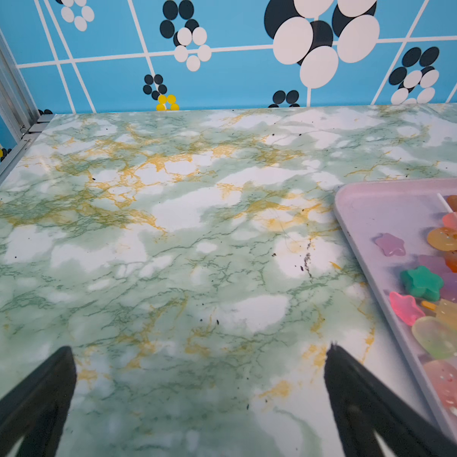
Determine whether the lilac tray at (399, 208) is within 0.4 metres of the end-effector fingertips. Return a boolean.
True

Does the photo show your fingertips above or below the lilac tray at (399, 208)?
Below

